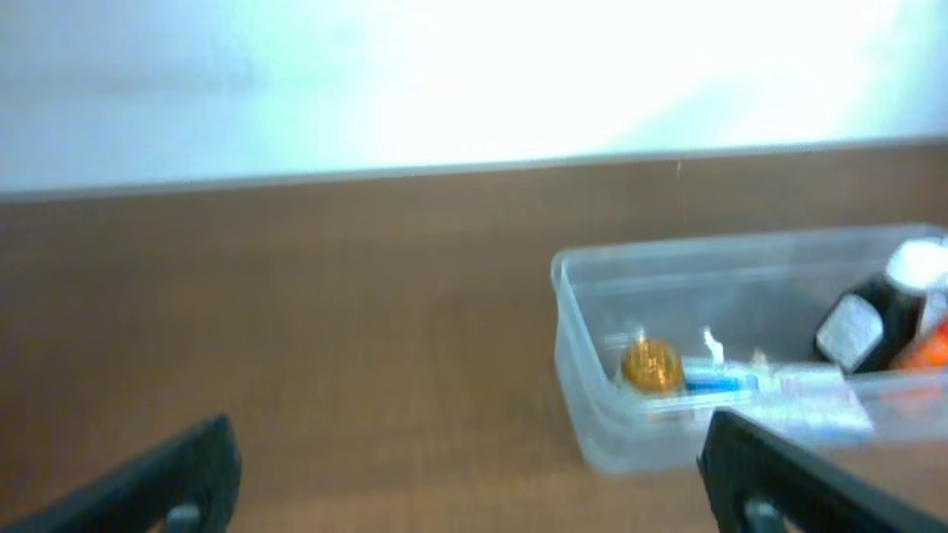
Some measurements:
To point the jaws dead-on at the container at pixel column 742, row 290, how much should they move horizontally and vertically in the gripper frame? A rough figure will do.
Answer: Go 218 mm right and 116 mm down.
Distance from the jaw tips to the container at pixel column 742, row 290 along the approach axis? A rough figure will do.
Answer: 272 mm along the approach axis.
